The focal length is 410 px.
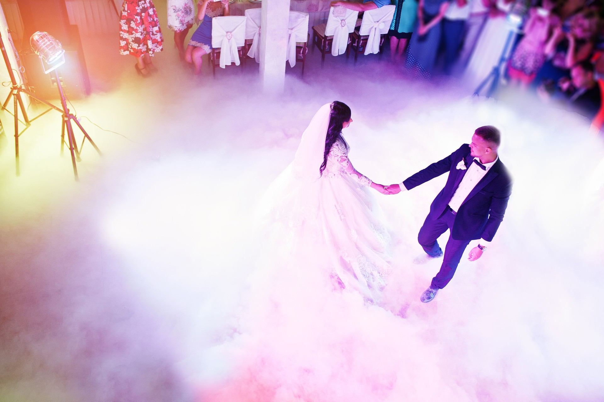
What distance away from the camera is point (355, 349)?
10.2ft

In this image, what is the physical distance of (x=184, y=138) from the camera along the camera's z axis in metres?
5.11

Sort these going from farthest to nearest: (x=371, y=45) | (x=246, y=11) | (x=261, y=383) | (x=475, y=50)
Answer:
1. (x=371, y=45)
2. (x=246, y=11)
3. (x=261, y=383)
4. (x=475, y=50)

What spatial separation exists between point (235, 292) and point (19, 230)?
2.13m

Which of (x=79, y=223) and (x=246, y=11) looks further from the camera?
(x=246, y=11)

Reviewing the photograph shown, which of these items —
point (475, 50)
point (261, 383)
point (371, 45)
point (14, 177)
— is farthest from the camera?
point (371, 45)

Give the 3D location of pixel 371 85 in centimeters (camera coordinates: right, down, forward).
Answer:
(107, -180, 643)

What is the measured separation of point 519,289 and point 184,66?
545cm

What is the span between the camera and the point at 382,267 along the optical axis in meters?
3.60

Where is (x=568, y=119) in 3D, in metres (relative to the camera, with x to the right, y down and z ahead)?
(3.82, -1.17, 5.92)

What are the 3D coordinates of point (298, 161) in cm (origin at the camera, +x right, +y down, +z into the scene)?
(-3, -30, 314)

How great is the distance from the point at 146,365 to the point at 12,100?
13.2 feet

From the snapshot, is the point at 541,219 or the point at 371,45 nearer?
the point at 541,219

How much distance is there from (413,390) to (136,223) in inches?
112

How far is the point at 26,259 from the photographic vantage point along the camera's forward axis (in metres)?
3.56

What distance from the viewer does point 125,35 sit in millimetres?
5586

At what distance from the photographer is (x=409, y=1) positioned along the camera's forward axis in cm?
644

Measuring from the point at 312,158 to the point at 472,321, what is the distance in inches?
74.8

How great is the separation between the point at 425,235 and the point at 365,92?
334 centimetres

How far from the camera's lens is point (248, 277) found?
3510 mm

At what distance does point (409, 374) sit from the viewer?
3.00 meters

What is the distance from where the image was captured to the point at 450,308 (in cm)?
349
